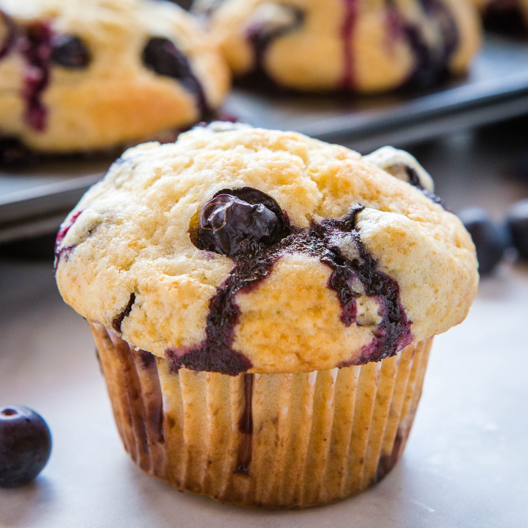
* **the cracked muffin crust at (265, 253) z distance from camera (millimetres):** 191
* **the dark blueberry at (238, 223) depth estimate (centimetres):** 19
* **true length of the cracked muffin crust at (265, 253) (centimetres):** 8
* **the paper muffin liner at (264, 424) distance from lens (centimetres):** 20
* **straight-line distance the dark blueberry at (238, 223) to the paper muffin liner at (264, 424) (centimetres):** 4
